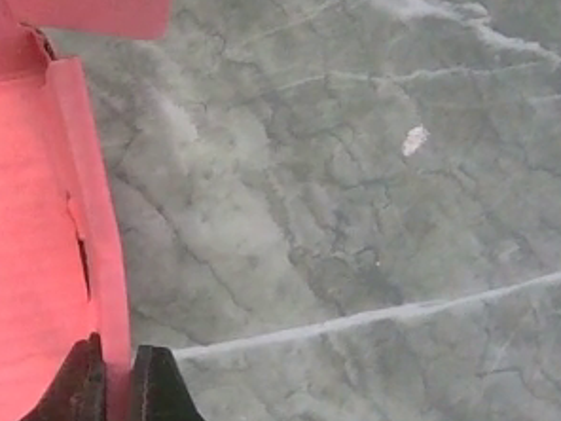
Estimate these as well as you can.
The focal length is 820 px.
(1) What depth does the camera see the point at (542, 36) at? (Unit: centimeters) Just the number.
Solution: 16.4
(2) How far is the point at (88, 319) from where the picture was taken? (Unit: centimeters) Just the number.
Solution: 15.2
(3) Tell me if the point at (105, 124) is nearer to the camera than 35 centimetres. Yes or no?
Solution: yes
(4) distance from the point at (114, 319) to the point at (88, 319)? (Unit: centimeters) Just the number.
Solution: 1.5
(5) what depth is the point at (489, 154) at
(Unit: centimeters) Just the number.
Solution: 16.7
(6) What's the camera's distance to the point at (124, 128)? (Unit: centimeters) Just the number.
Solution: 14.8
